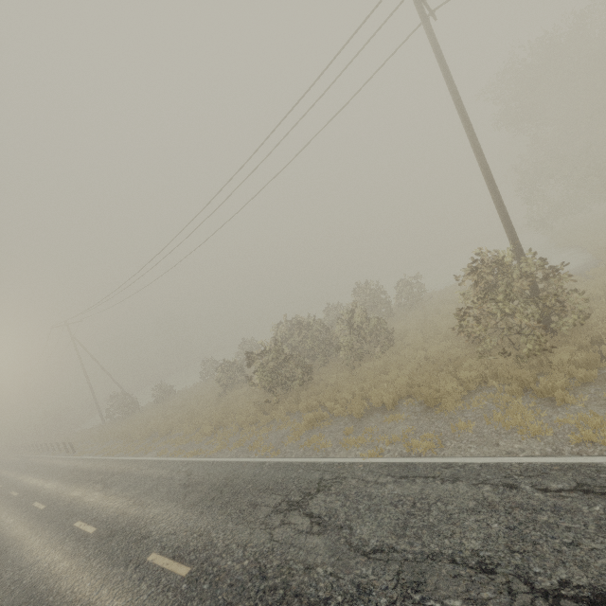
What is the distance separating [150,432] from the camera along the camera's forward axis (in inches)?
790

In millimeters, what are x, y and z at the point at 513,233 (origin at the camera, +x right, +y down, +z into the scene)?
(6834, -2257, 9828)

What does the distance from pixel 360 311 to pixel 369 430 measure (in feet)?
24.6

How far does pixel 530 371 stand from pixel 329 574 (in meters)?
7.76

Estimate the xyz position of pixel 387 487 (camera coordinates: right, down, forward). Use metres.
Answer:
(1.77, 3.84, 6.32)

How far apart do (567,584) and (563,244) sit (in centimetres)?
2815

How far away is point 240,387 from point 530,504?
18912 millimetres

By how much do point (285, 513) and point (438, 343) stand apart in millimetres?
10353

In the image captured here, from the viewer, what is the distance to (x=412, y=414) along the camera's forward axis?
29.9ft

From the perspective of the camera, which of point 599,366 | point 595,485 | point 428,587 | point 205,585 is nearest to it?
point 428,587

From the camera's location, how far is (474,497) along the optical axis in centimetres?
522

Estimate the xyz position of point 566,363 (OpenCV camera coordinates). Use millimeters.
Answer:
(6969, 1589, 8008)

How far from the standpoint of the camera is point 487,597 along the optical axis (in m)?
3.74

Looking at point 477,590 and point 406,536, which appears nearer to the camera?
point 477,590

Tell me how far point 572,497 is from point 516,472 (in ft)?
2.93

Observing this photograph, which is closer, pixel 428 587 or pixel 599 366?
pixel 428 587

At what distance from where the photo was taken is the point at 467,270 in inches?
386

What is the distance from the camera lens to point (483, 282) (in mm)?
9289

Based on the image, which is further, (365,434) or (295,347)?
(295,347)

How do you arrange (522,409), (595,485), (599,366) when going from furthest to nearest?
(599,366)
(522,409)
(595,485)

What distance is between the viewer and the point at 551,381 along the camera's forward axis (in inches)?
285

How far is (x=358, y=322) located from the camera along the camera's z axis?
16.2m

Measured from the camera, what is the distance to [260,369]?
577 inches
